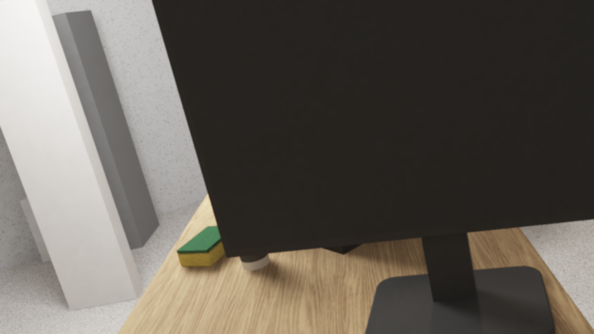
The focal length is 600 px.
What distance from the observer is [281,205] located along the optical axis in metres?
0.77

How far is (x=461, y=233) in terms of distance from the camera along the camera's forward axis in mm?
731

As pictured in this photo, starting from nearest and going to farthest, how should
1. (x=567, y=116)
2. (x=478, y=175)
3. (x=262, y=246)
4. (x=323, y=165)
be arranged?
(x=567, y=116)
(x=478, y=175)
(x=323, y=165)
(x=262, y=246)

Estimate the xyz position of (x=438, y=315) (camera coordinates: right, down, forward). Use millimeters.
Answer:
(175, 184, 739)

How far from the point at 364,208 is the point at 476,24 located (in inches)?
9.97

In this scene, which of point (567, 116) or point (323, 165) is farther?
point (323, 165)

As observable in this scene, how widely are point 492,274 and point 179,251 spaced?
22.05 inches

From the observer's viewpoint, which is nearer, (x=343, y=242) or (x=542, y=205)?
(x=542, y=205)

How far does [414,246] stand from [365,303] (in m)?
0.17

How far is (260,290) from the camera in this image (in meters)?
0.94

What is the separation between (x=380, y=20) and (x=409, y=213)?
234 mm

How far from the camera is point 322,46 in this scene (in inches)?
27.12

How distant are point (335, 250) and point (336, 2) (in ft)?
1.54

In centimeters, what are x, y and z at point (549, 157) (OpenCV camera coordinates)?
(28.2, -1.1, 66.5)

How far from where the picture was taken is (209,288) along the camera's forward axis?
0.99 metres

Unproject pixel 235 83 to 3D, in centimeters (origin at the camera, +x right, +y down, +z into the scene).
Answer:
(-7.6, -10.3, 73.1)

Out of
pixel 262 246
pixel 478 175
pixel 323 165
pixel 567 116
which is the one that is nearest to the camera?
pixel 567 116

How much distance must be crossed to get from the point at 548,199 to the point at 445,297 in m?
0.18

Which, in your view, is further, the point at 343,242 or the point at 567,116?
the point at 343,242

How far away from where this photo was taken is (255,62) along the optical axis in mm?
716

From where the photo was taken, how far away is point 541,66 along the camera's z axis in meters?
0.64

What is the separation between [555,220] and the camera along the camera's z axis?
68.7cm

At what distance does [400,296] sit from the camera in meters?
0.80
